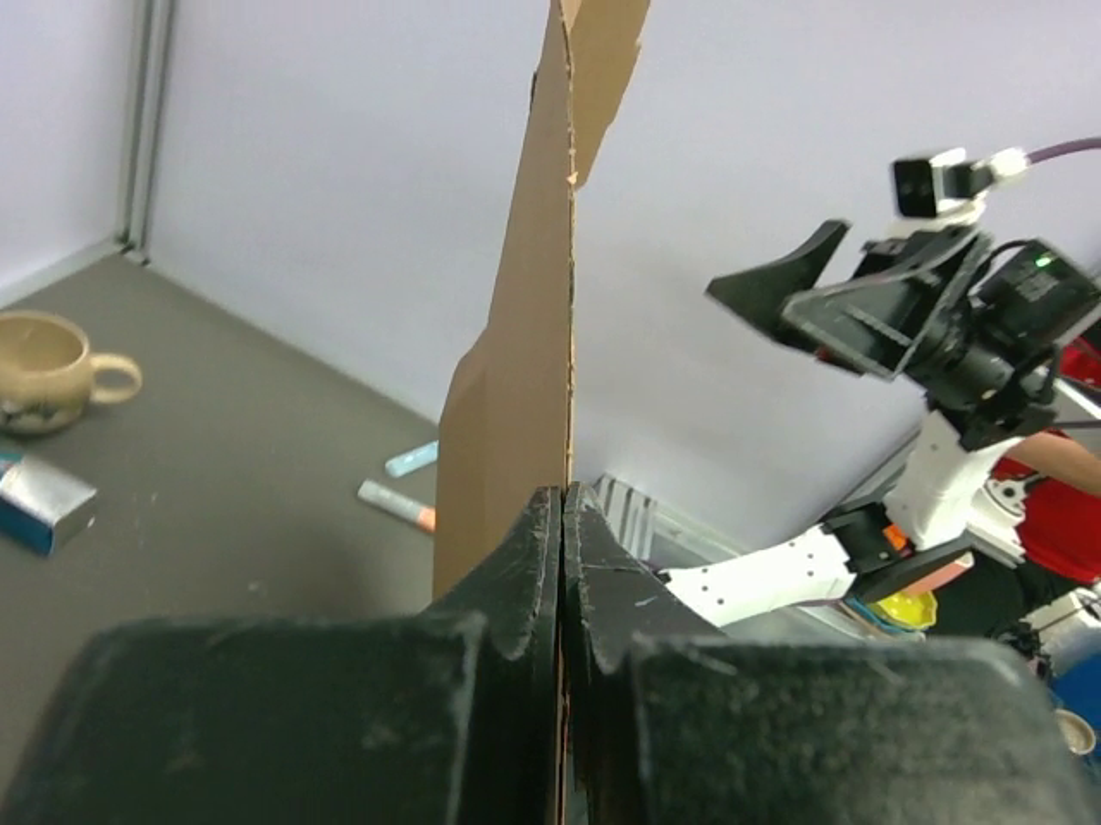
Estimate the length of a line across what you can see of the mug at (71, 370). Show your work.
True size ≈ 9.4 cm
Opposite edges: (71, 323), (71, 423)
Size in the image = 423 - 323 = 100 px
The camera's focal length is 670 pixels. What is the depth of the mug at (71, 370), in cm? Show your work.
Depth = focal length * true size / size in the image = 670 * 9.4 / 100 = 63.0 cm
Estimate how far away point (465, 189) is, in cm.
77.5
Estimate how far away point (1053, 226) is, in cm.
69.6
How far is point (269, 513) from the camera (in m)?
0.691
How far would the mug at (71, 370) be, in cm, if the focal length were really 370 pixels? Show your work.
Depth = focal length * true size / size in the image = 370 * 9.4 / 100 = 34.8 cm
